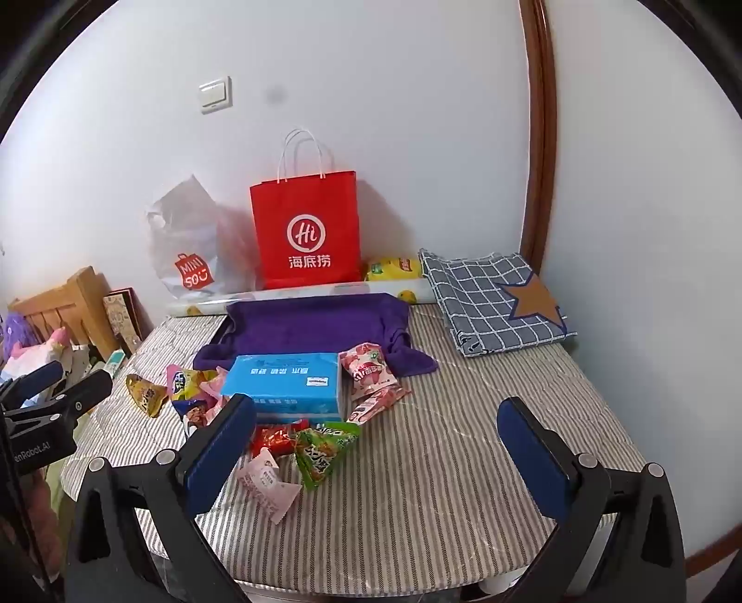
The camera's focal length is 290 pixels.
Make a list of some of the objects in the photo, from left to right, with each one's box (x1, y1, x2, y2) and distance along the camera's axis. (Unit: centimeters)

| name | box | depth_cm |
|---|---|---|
| grey checkered cloth | [61, 304, 644, 602] | 25.6 |
| yellow snack packet | [126, 373, 167, 418] | 33.1 |
| white plastic bag | [147, 176, 255, 300] | 52.4 |
| yellow snack packet | [166, 364, 217, 401] | 31.9 |
| purple towel | [193, 293, 438, 377] | 54.1 |
| pink snack packet | [199, 366, 228, 401] | 34.5 |
| blue tissue box | [221, 353, 343, 424] | 32.3 |
| pink snack packet | [237, 448, 301, 524] | 26.4 |
| red paper bag | [250, 130, 361, 289] | 56.3 |
| red snack packet | [250, 419, 309, 458] | 29.6 |
| green snack packet | [295, 422, 360, 489] | 26.8 |
| red snack packet | [339, 342, 398, 400] | 38.7 |
| red snack packet | [347, 383, 409, 425] | 35.2 |
| yellow snack packet | [365, 257, 422, 281] | 66.4 |
| grey checkered cloth | [420, 249, 576, 357] | 56.4 |

